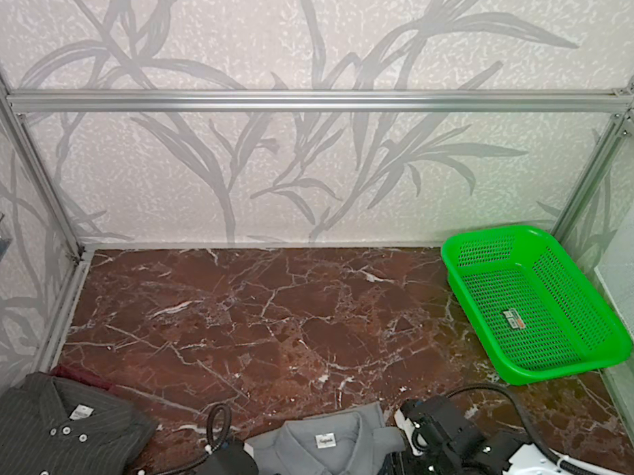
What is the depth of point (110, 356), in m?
1.054
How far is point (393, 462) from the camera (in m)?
0.790
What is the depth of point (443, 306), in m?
1.133
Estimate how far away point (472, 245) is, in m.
1.157
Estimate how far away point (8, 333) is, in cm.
101.6
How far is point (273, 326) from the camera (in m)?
1.098
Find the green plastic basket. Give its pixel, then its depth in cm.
(530, 312), 111.5 cm
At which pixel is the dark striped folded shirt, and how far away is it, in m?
(53, 433), 0.872 m
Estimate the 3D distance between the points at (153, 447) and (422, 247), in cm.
77.9
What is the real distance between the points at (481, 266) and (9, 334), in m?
1.048
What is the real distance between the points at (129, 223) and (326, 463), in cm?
75.1
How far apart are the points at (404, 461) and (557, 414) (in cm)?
38.8
